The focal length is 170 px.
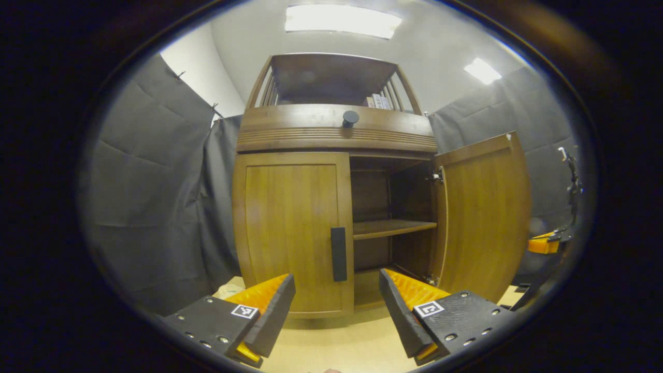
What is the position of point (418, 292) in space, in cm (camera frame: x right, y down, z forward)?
(6.4, 8.6, 8.7)

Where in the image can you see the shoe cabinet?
[331, 140]

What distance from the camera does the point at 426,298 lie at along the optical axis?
0.08 m

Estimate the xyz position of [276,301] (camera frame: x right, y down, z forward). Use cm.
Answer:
(-3.9, 9.1, 8.9)

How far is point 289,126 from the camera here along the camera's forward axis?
27.6cm

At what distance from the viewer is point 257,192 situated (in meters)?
0.26

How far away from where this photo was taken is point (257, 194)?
0.26 meters

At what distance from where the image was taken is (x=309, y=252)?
0.27 metres

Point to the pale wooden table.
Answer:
[336,342]

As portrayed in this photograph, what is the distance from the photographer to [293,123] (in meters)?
0.28

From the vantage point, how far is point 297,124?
279 mm

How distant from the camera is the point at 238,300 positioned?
77 mm

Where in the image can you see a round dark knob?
[350, 118]
